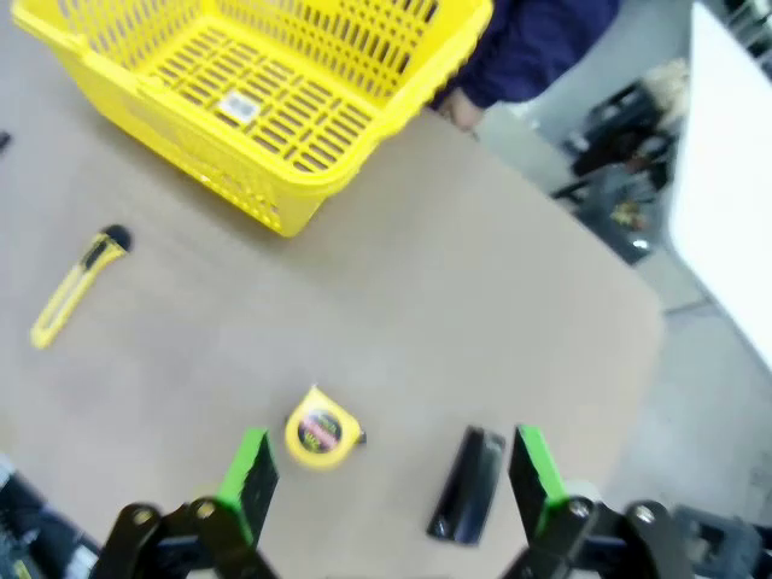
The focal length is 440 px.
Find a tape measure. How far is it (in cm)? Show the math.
Location: (322, 433)
Edge pixels: (293, 412), (346, 455)
Size in pixels = sqrt((346 - 293)^2 + (455 - 412)^2) = 68 px
Real size: about 6.0 cm
Distance from the camera = focal length * real size / size in pixels = 440 * 6.0 / 68 = 38.8 cm
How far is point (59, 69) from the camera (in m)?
0.380
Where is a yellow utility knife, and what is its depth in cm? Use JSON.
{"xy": [111, 244], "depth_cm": 35.5}
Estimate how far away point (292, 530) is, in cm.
35.6
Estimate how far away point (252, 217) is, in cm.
40.4
